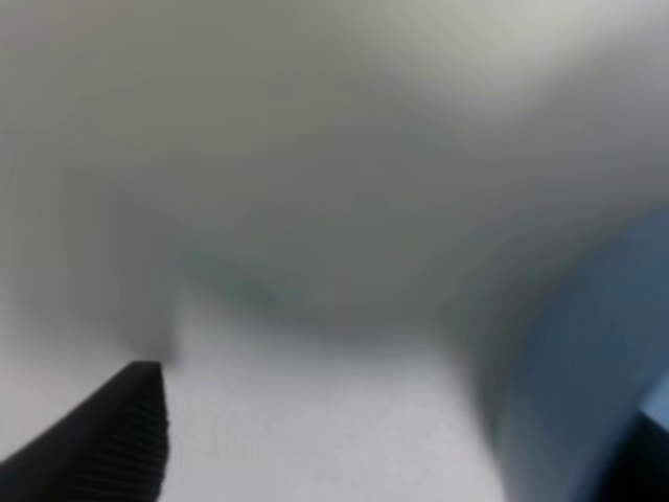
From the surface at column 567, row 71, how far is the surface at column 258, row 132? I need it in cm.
6.3
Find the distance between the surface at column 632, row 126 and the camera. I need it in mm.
130
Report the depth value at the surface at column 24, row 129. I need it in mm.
129
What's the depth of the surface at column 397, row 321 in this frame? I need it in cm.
13.7
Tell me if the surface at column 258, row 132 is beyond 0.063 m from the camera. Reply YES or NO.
YES
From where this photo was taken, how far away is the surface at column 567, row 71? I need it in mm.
128
